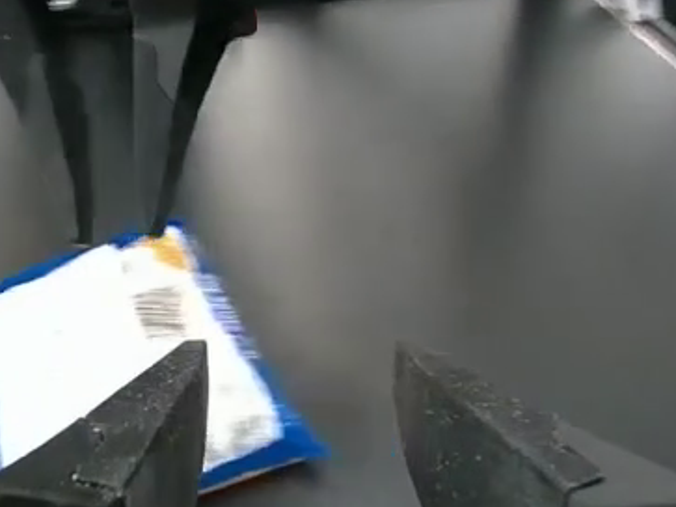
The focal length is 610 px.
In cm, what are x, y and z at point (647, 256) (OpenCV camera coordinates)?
(13.9, 0.1, 29.7)

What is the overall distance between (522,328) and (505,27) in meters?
0.254

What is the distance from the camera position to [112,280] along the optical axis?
245 mm

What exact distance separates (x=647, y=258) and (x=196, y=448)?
264mm

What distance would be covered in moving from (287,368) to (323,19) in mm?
290

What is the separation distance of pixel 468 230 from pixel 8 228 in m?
0.237

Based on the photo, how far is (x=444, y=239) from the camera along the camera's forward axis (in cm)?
30.0

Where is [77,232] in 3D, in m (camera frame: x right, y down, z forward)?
(-0.070, -0.006, 0.153)

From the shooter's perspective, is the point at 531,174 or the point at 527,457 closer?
the point at 527,457

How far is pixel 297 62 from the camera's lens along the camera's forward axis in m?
0.404

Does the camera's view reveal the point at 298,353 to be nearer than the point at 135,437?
No

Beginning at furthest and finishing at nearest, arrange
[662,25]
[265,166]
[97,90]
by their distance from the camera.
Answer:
[662,25]
[97,90]
[265,166]

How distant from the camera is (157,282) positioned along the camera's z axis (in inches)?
9.72

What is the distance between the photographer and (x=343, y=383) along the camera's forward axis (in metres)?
0.247

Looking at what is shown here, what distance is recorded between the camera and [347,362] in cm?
25.3

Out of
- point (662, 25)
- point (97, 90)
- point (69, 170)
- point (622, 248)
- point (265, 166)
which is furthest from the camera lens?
point (662, 25)

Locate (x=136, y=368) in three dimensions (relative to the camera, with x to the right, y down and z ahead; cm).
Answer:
(-7.5, 4.3, 21.7)

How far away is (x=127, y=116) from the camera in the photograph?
0.365 m

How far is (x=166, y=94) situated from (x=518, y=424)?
0.382 feet

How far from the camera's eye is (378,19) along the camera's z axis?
1.450 feet

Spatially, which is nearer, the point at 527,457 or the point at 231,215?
the point at 527,457

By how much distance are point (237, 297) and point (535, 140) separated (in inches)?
7.49

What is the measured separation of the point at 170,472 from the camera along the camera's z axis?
0.073 m
